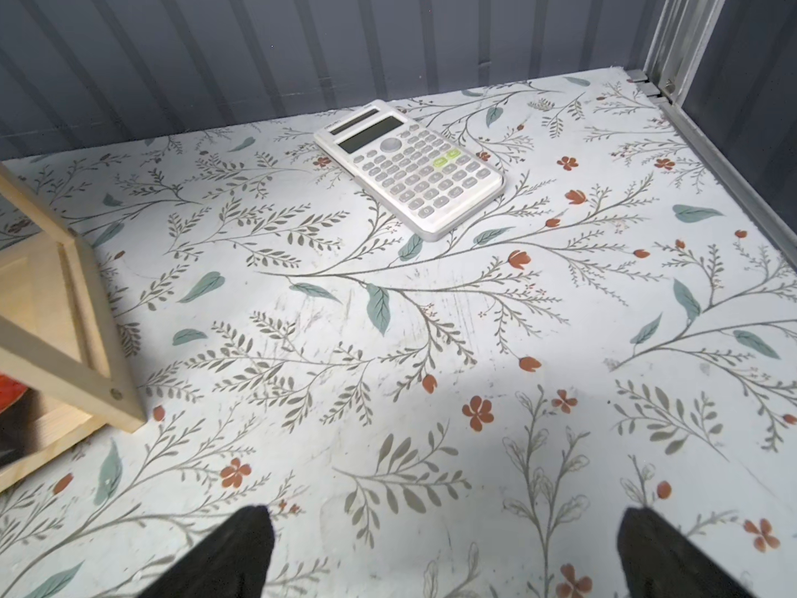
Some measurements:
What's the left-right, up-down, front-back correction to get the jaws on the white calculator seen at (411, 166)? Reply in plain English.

Shift 3.2 cm left, 5.3 cm up and 25.2 cm forward.

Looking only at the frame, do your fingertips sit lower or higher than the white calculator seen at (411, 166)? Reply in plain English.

The fingertips are lower in the frame.

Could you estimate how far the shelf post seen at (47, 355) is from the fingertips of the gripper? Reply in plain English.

I estimate 19.4 cm.

